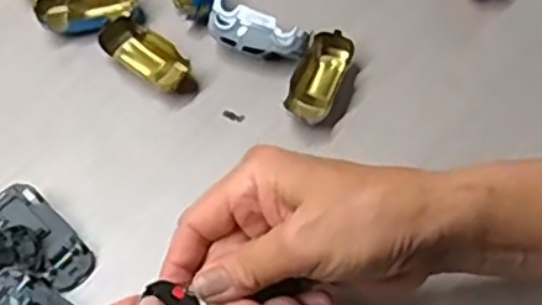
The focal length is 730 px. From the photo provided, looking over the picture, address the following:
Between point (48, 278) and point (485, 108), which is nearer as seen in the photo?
point (48, 278)

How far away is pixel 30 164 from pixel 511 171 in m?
0.279

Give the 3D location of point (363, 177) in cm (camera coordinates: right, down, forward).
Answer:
(4.0, 1.1, 31.2)

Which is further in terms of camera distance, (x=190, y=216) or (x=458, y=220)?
(x=190, y=216)

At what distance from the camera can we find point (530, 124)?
470 millimetres

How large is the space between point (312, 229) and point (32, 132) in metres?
0.229

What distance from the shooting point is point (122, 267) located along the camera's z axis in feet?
1.338

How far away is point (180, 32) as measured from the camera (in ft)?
1.593

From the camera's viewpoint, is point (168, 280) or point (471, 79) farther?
point (471, 79)

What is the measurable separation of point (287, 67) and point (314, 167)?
0.502 ft

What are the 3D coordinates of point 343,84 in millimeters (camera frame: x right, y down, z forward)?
(46, -42, 455)

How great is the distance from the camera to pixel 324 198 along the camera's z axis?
30.7 centimetres

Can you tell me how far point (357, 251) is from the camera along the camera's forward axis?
0.984 feet

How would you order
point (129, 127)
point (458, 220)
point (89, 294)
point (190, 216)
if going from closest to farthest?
point (458, 220) → point (190, 216) → point (89, 294) → point (129, 127)

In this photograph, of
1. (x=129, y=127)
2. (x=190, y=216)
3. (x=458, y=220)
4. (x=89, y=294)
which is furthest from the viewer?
(x=129, y=127)

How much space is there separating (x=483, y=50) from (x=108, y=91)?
24.2cm

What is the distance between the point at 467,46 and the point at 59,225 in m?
0.273

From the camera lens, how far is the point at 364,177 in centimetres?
31.1

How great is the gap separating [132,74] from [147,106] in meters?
0.025

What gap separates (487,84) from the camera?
1.516 ft

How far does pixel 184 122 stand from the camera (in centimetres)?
45.4

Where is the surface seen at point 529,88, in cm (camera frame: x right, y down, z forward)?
(16.9, -4.2, 47.0)

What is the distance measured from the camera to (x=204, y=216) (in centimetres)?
33.5
